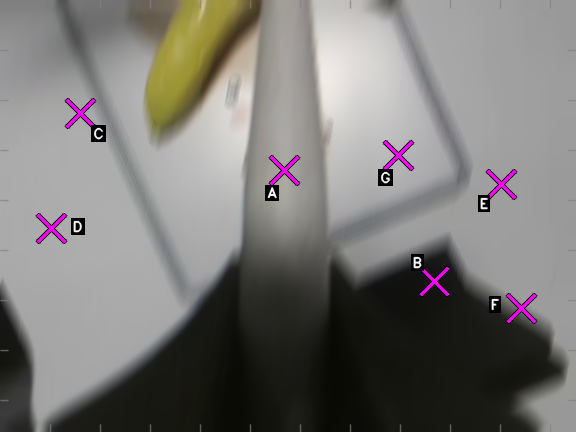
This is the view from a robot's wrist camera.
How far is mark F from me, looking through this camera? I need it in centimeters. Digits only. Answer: 30.6
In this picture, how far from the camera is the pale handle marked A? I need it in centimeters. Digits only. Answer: 8.5
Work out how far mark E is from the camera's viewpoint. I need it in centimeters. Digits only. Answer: 30.0
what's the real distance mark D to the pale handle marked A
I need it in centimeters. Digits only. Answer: 30.7
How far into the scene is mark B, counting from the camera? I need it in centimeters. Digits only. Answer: 30.7
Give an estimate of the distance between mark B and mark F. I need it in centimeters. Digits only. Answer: 6.1
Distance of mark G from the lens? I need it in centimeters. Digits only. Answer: 30.2
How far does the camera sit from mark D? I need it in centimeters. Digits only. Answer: 33.4
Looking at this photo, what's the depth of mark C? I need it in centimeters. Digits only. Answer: 32.6
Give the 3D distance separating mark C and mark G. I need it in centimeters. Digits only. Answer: 23.1
